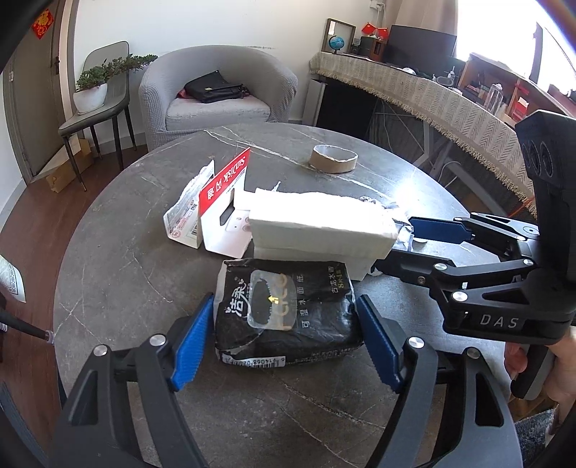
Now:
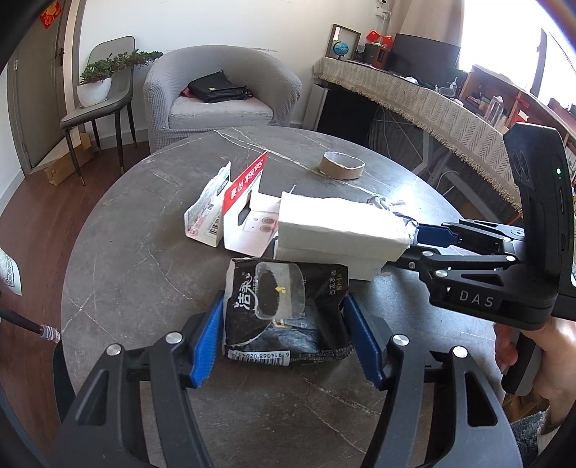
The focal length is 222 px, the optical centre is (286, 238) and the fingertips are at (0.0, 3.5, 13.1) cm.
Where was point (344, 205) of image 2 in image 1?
[323, 199]
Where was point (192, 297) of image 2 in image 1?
[172, 300]
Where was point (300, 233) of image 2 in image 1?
[274, 230]
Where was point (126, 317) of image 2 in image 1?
[111, 321]
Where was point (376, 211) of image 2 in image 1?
[360, 205]
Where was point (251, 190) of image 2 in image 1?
[234, 189]
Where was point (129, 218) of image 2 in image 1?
[116, 223]
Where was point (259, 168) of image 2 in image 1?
[242, 165]
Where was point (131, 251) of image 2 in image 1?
[117, 255]
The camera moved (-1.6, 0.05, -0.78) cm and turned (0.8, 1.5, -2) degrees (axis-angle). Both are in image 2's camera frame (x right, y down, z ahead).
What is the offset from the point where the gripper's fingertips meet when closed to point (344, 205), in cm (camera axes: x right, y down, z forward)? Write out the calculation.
Same point in image 1: (323, 199)
Lens distortion: small
Corrected for the turn = (323, 199) rotated by (-0.8, -1.5, 2) degrees = (318, 204)
Shift in x = 318 - 344 = -26 px
Pixels from centre = 318 - 286 = 32 px
Depth = (focal length * move right - pixels from centre * move ahead) / shift = (222 * (-1.6) - 32 * (-0.78)) / (-26) = (-355.2 - (-24.96)) / (-26) = -330.24 / (-26) = 12.7 cm
Right of the camera ~ 3.5 cm
Down from the camera ~ -2.0 cm
Offset = (right, down, depth) - fingertips = (3.5, -2.0, 12.7) - (0.0, 3.5, 13.1) = (3.5, -5.5, -0.4) cm
Is that point where the fingertips would close? no
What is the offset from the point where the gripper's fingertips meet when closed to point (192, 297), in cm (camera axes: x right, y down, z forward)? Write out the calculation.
Same point in image 1: (172, 300)
Lens distortion: too large to triangulate
Depth ~ 12.4 cm
Right of the camera ~ -5.7 cm
Down from the camera ~ 3.6 cm
Offset = (right, down, depth) - fingertips = (-5.7, 3.6, 12.4) - (0.0, 3.5, 13.1) = (-5.7, 0.1, -0.7) cm
Is that point where the fingertips would close? no
